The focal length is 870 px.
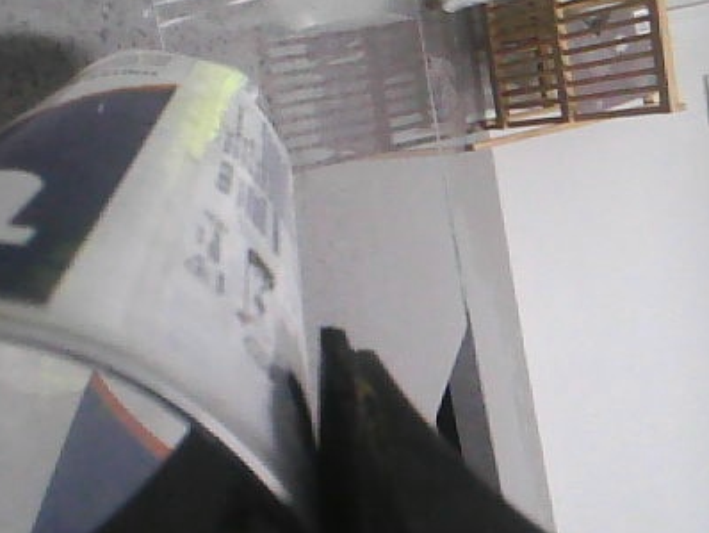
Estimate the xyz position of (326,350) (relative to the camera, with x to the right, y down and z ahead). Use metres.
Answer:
(-0.004, 0.011, 0.120)

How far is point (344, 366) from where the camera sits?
0.11 meters

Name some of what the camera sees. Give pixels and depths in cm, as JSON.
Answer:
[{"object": "can", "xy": [84, 268], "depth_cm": 9.5}]

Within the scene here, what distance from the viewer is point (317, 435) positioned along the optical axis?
11.0cm

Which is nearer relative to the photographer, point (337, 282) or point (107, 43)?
point (107, 43)

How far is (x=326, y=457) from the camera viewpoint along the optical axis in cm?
10.4

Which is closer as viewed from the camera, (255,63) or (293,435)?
(293,435)

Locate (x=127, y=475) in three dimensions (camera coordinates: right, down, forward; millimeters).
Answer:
(-43, 39, 166)

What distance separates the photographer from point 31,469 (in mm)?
166

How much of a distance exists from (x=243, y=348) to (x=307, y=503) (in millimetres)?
20

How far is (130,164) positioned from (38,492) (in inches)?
2.91

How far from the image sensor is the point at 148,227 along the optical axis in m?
0.11

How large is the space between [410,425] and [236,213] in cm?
4.9

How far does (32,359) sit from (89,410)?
0.051 feet

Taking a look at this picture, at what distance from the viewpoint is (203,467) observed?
0.09 metres

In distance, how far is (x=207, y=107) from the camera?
0.534ft

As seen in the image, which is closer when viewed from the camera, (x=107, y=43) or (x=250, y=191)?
(x=250, y=191)

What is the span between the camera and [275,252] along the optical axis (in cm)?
13.8
